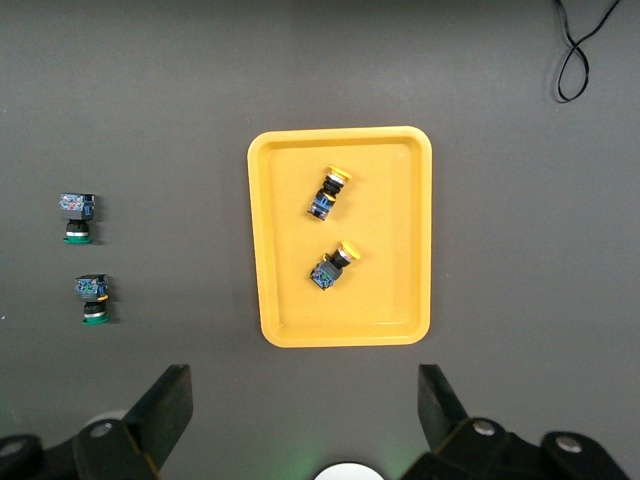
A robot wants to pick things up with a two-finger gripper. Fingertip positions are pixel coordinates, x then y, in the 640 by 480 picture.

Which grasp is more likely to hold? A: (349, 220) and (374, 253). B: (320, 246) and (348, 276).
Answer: B

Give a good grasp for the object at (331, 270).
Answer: [[320, 249], [347, 273]]

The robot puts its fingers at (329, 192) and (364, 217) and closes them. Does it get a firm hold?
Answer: No

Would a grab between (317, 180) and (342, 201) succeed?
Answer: Yes

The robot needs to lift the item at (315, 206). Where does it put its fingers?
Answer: [[314, 183], [342, 201]]

